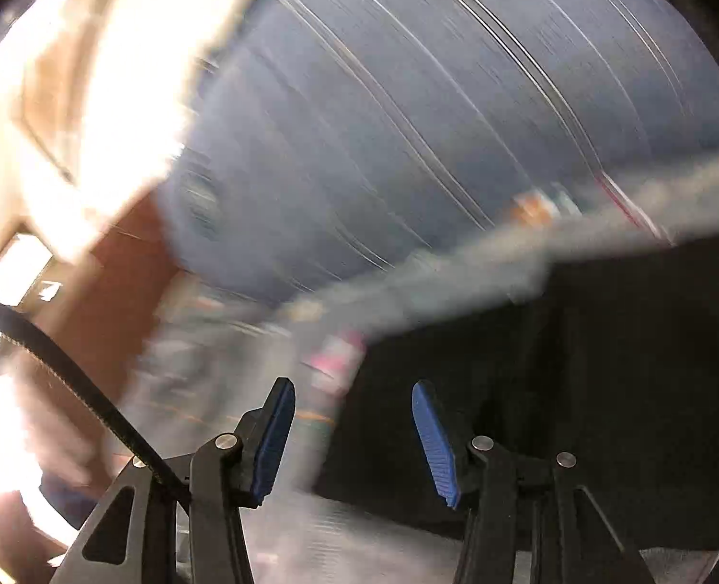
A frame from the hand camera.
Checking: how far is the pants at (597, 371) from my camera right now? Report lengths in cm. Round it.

10cm

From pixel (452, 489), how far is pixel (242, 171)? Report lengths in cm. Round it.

48cm

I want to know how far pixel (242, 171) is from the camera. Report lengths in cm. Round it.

42cm

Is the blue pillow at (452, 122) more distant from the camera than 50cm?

no

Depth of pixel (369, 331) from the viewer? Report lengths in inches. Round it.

12in

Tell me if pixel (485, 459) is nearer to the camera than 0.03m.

no

